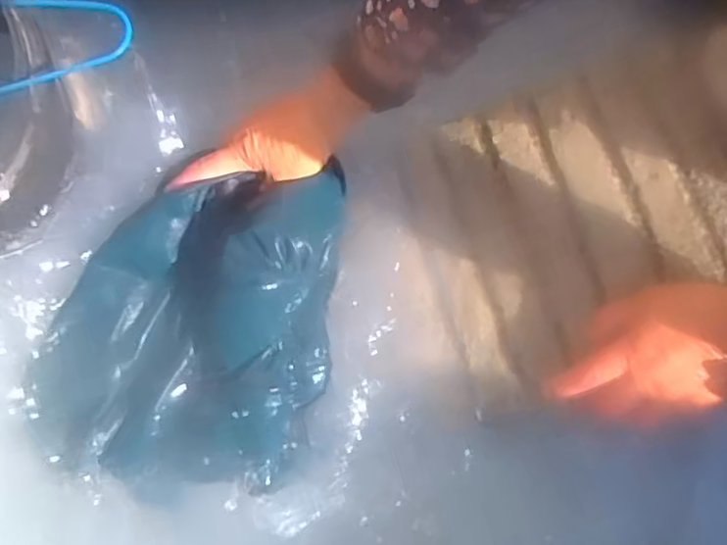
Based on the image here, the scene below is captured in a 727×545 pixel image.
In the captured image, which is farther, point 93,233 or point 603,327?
point 93,233

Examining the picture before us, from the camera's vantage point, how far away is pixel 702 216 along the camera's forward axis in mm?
508

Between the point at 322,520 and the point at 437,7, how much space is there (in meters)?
0.36

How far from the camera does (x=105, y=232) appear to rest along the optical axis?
569 millimetres

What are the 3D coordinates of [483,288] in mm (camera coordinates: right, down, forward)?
(100, 13, 556)

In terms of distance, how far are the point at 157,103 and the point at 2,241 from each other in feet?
0.56

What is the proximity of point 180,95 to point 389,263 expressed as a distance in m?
0.23

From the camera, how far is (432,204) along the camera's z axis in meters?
0.57

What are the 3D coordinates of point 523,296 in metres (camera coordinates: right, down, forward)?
(0.131, 0.020, 0.546)

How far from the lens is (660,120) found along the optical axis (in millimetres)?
542

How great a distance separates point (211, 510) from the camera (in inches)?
20.48

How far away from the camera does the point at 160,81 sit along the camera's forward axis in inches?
21.94

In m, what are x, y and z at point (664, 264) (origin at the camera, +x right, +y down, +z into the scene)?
(0.232, -0.006, 0.514)

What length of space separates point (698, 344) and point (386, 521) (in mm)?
256

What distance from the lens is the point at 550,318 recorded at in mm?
534

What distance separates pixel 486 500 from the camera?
517 millimetres

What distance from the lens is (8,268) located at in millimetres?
549

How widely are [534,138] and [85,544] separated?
0.49 meters

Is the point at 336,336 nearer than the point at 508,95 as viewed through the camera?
Yes

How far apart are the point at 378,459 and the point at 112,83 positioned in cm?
38.8

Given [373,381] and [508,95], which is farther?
[508,95]
